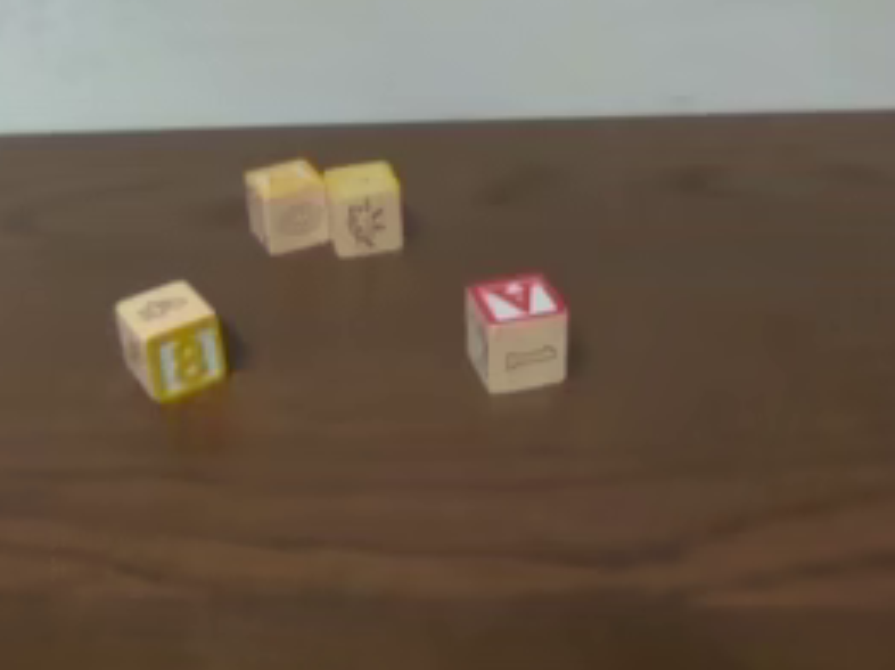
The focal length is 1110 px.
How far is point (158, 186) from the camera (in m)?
0.563
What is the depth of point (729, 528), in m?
0.333
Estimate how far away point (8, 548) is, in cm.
35.0
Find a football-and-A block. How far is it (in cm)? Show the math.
Location: (360, 186)
Endpoints: (360, 166), (369, 255)
Span in the image = √((369 - 360)² + (255 - 166)²) = 89 px
Actual span ≈ 3.9 cm
Distance from the camera = focal length · actual span / span in the image = 1110 · 3.9 / 89 = 48.6 cm
